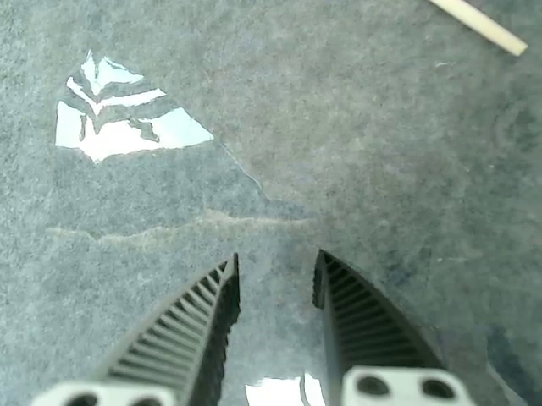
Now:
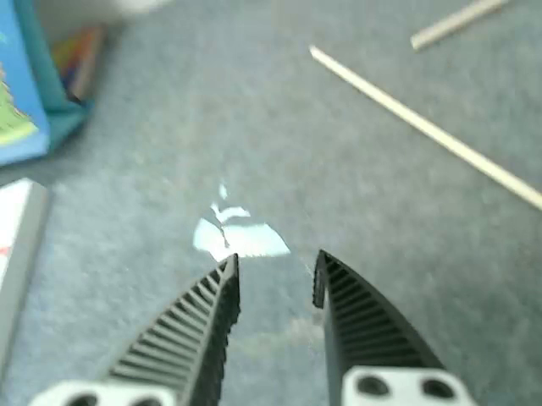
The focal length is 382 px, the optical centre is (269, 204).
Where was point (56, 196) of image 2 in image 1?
out of view
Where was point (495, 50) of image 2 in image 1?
out of view
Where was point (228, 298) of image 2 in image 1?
on the gripper
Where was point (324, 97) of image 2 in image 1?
out of view
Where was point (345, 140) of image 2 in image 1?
out of view
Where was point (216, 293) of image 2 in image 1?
on the gripper
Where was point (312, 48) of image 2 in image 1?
out of view
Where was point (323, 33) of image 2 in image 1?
out of view
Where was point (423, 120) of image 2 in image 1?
out of view
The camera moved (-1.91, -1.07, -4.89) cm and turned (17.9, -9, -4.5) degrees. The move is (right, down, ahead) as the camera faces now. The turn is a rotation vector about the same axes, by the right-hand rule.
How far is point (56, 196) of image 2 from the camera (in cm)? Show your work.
Same point in image 1: out of view, so can't triangulate
Estimated depth ≈ 34.9 cm
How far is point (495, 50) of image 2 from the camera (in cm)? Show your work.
Same point in image 1: out of view, so can't triangulate
Estimated depth ≈ 23.5 cm
